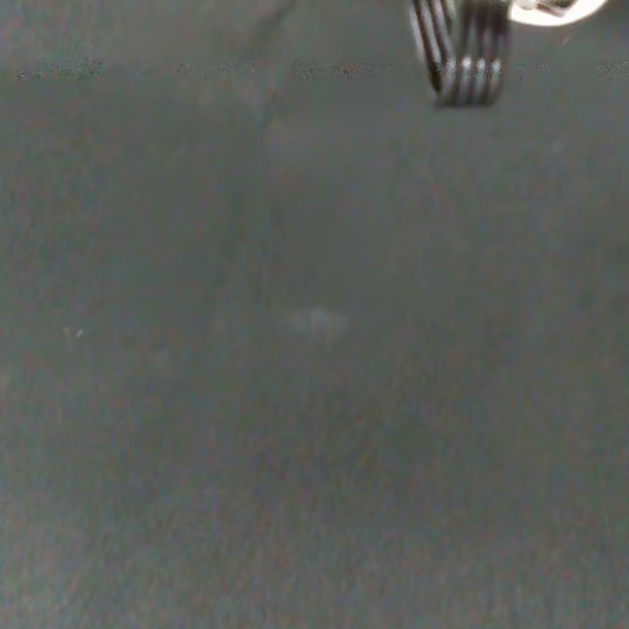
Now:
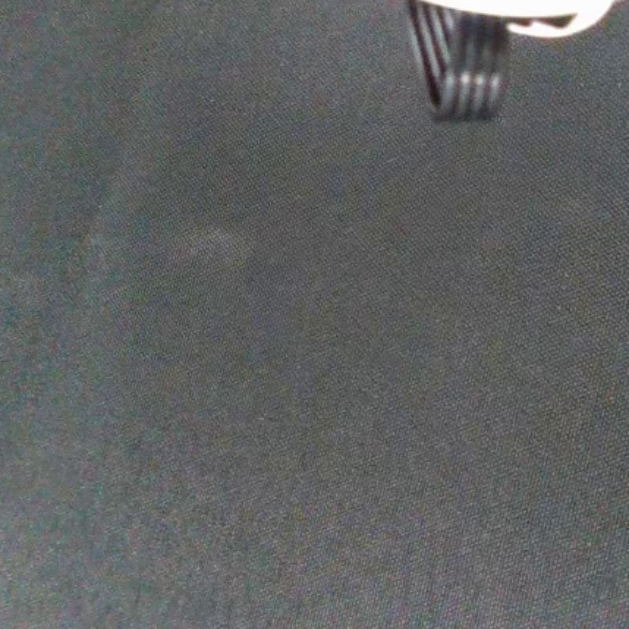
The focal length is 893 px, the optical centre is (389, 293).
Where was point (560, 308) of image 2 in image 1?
[606, 363]
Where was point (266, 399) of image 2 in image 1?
[362, 448]
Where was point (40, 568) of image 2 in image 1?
[178, 598]
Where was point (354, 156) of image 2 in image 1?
[428, 245]
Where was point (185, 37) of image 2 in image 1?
[287, 156]
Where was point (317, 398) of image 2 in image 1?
[405, 445]
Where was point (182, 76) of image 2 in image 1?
[286, 188]
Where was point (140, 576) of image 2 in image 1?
[262, 602]
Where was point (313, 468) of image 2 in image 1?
[404, 505]
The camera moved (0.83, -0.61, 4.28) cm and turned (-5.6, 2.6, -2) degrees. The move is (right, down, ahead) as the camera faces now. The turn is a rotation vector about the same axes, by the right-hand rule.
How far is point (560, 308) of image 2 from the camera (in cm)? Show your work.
Match in image 1: (606, 363)
Lens distortion: small
Corrected for the turn = (606, 363) rotated by (5.6, -2.6, 2) degrees = (562, 282)
Disparity in y = 282 - 308 = -26 px
Pixels from centre = 282 - 293 = -11 px
Depth = (focal length * move down - pixels from centre * move ahead) / disparity = (893 * (-0.61) - (-11) * 4.28) / (-26) = (-544.73 - (-47.08)) / (-26) = -497.65 / (-26) = 19.1 cm
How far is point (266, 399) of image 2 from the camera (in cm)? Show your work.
Match in image 1: (362, 448)
Lens distortion: small
Corrected for the turn = (362, 448) rotated by (5.6, -2.6, 2) degrees = (318, 358)
Disparity in x = 318 - 266 = 52 px
Pixels from centre = 318 - 389 = -71 px
Depth = (focal length * move right - pixels from centre * move ahead) / disparity = (893 * 0.83 - (-71) * 4.28) / 52 = (741.19 - (-303.88)) / 52 = 1045.07 / 52 = 20.1 cm
